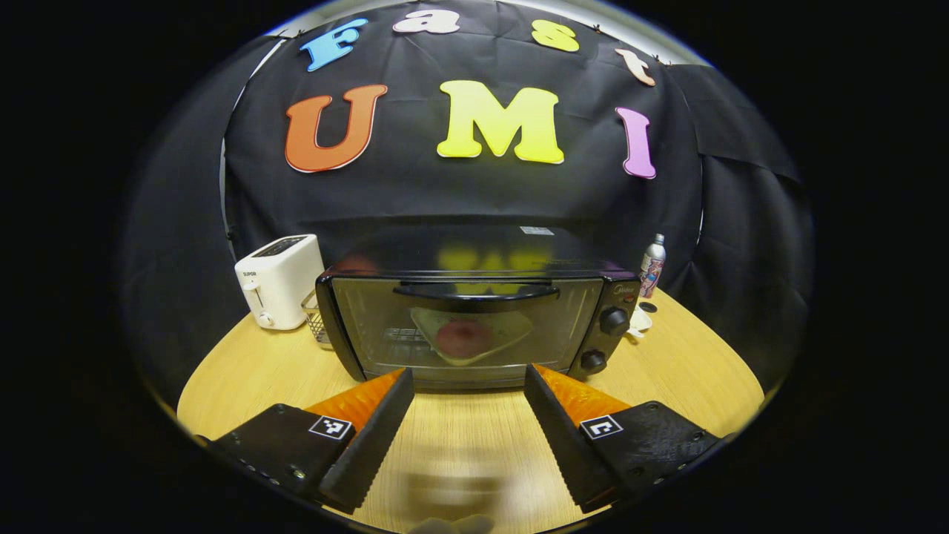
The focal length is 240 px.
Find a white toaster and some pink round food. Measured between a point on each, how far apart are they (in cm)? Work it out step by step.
White toaster: at (282, 268), depth ~ 30.5 cm
Pink round food: at (463, 338), depth ~ 22.5 cm
Offset in the image plane ~ 32.4 cm
Depth offset = 30.5 - 22.5 = 8.0 cm
Distance = sqrt(offset in the image plane**2 + depth offset**2) = sqrt(32.4**2 + 8.0**2) = 33.4 cm
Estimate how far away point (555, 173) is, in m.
0.55
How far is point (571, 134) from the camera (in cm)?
51.7
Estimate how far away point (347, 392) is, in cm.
10.0
